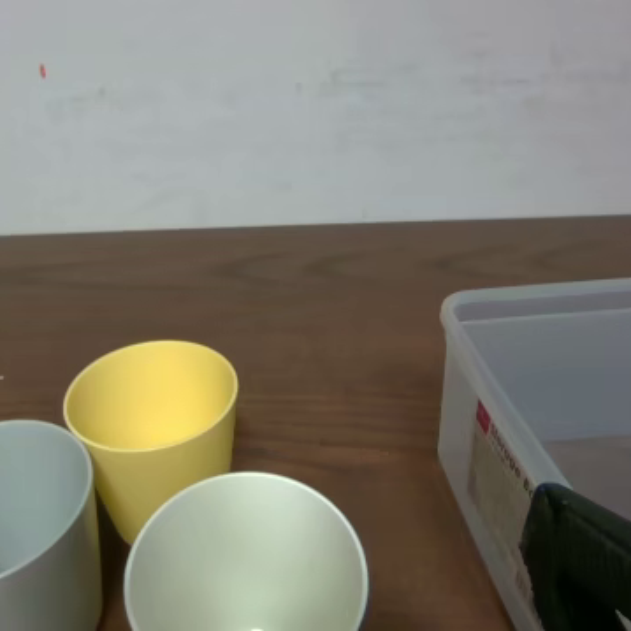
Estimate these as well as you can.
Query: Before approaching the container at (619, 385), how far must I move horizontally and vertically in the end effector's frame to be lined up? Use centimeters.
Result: right by 20, then down by 10
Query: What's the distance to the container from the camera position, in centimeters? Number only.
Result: 30
